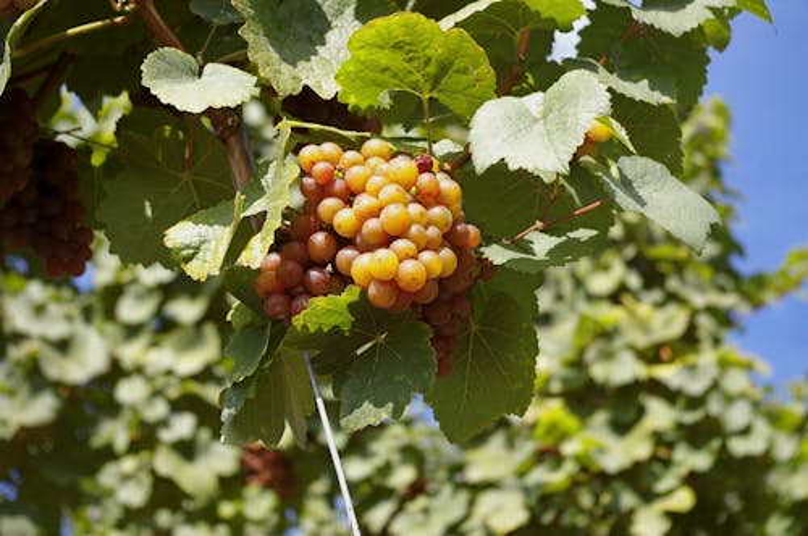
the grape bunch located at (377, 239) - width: 105 millimeters.
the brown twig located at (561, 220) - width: 3 millimeters.
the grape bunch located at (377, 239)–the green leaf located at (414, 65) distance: 113 millimeters.
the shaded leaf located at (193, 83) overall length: 66 millimeters.
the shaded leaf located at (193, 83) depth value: 912 millimeters.
